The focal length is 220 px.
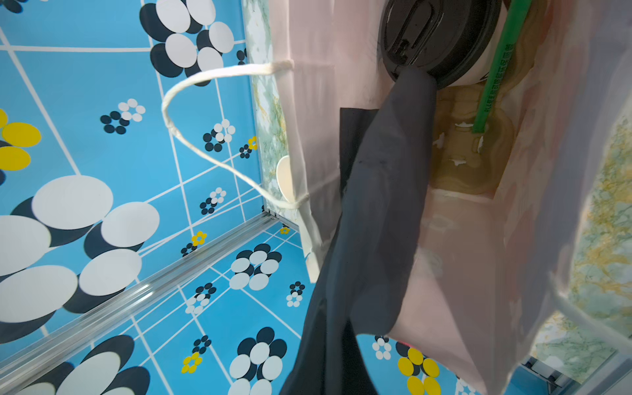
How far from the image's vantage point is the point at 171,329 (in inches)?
16.86

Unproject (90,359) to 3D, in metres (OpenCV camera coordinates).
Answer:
(-0.402, 0.277, 0.378)

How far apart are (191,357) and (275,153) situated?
0.414 m

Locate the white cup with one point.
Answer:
[477,73]

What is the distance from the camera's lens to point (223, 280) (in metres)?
0.521

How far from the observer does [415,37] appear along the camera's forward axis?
0.161 meters

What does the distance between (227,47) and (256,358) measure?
1.971 ft

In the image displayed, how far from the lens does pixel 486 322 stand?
135 mm

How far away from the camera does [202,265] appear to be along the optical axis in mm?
543

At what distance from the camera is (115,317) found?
42.6 centimetres

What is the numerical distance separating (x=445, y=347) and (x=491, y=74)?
0.645 ft

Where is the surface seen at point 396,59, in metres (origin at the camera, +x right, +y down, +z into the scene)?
(0.055, -0.093, 0.174)

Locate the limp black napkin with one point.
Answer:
(382, 205)

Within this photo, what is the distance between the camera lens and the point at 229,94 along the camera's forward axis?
52.9cm

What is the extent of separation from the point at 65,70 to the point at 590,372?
0.843 m

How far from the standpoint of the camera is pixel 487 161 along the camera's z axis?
0.878ft

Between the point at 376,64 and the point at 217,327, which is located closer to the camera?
the point at 376,64

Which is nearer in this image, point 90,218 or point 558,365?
point 558,365

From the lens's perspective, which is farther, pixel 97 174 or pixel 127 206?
pixel 127 206
